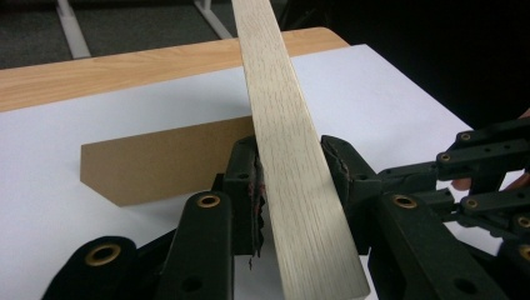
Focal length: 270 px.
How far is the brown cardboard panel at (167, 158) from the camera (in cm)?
25.0
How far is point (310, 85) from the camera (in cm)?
42.9
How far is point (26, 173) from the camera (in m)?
0.24
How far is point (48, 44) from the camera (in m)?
1.23
